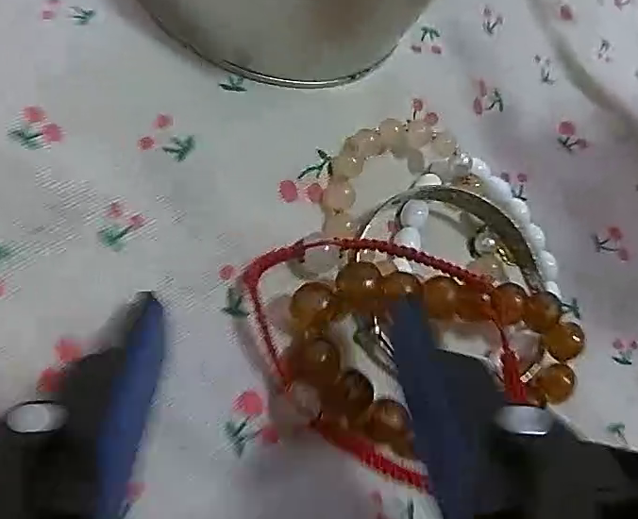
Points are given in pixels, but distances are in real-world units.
Going straight from the spot at x=317, y=362 to the spot at x=72, y=94 covers 88 millimeters.
Going straight from the spot at x=317, y=189 to the spot at x=224, y=284 covers 38 millimeters.
Going straight from the spot at x=375, y=388 to the spot at x=563, y=176 covers 108 millimeters.
In this image, the depth of the spot at x=224, y=284 is roughly 136 millimeters.
Measured from the camera, the spot at x=72, y=94 is 131 millimeters away.
